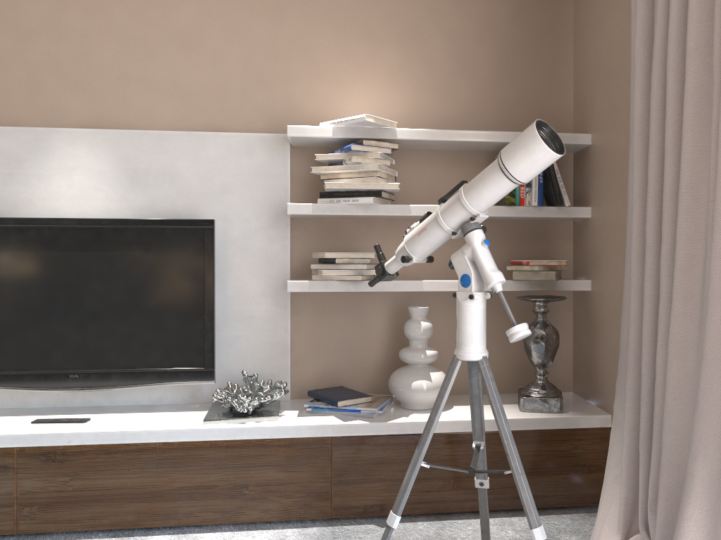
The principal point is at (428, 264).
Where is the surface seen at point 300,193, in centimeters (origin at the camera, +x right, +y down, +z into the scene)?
(-59, -32, 283)

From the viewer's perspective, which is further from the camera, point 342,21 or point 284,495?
point 342,21

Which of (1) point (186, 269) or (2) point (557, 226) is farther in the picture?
(2) point (557, 226)

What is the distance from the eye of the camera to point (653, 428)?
174cm

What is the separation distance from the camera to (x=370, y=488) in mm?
2427

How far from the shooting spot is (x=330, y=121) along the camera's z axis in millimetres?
2631

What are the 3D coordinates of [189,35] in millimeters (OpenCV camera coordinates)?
(-1067, -1019, 2761)

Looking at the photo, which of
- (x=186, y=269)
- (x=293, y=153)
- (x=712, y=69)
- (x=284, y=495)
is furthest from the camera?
(x=293, y=153)

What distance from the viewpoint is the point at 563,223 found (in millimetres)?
2986

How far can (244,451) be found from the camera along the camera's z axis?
7.76 ft

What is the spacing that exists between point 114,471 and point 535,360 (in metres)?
1.70

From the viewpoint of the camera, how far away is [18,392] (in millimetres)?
2643

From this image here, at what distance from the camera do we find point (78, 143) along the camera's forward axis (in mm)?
2665

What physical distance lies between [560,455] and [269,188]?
170cm

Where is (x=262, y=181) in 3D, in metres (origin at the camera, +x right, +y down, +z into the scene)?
(-0.74, -0.37, 2.76)

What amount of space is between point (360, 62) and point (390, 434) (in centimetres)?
166

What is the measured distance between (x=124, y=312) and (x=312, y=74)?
4.33 feet

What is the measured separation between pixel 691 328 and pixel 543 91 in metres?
1.68

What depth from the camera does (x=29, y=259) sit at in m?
2.52

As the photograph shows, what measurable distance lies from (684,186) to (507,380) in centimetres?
154

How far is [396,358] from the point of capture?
2.89m

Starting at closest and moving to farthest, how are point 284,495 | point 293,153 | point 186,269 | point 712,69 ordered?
point 712,69, point 284,495, point 186,269, point 293,153

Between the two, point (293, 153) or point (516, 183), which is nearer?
point (516, 183)
